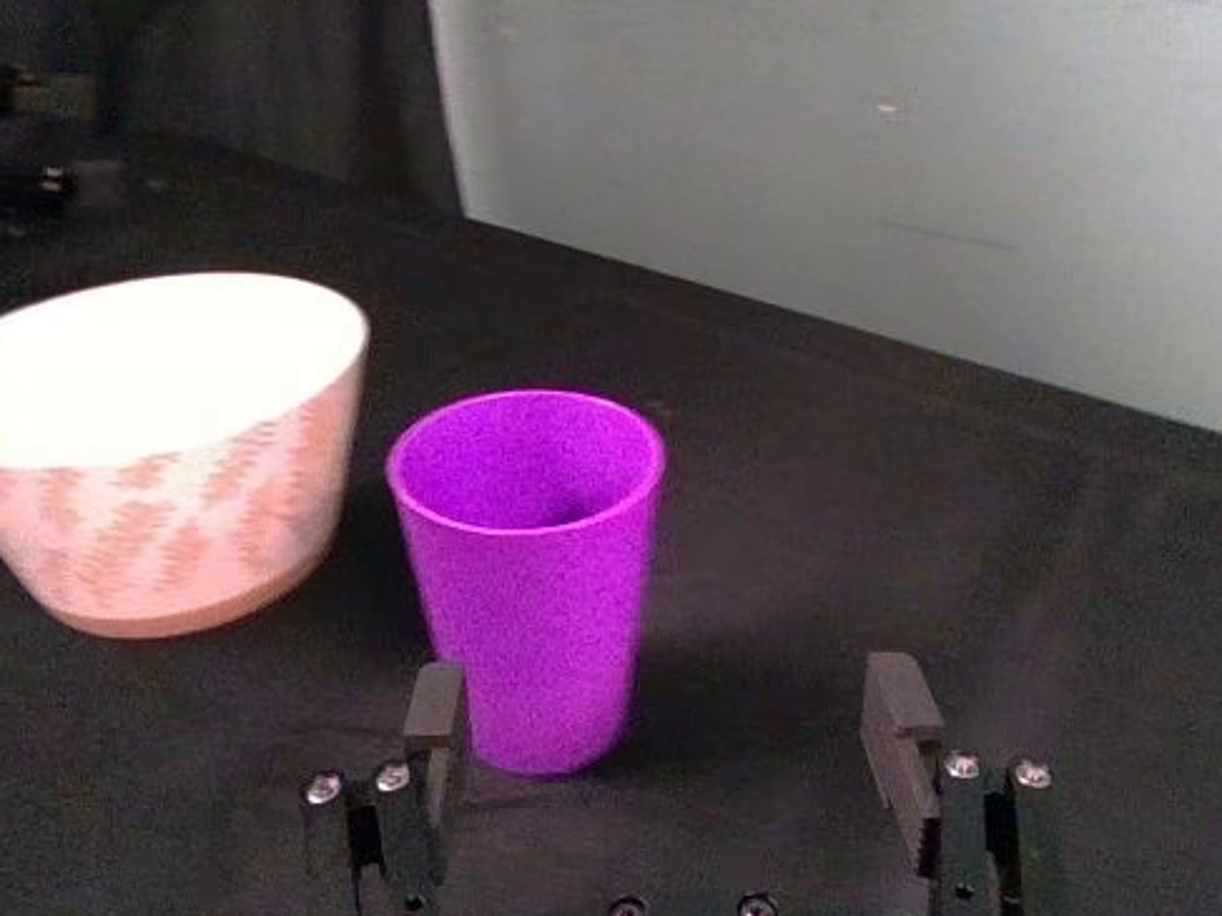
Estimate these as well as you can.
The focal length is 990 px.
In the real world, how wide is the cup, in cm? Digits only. 5.9
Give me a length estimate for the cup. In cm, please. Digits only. 9.5
